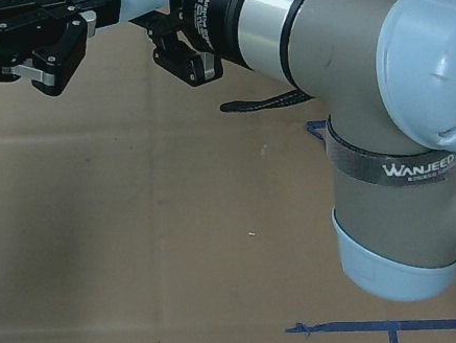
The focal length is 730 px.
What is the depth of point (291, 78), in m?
0.435
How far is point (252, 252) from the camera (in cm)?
82.0
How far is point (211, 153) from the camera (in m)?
0.865
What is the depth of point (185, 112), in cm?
89.4
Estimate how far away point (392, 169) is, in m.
0.401
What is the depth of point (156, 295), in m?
0.801
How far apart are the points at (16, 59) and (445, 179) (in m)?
0.273
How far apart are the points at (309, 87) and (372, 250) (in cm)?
10.6
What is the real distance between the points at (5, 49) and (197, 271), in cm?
41.4
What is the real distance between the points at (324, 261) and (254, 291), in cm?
8.5
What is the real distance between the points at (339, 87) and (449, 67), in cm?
6.5
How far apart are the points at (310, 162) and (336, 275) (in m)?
0.137
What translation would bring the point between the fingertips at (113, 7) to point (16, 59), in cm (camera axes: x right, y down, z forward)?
-6.1, 4.8, -7.9
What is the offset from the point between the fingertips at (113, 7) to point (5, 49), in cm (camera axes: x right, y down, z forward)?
-6.8, 4.2, -7.7
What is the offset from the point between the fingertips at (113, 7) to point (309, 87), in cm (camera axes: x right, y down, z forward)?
12.0, 7.1, -13.4
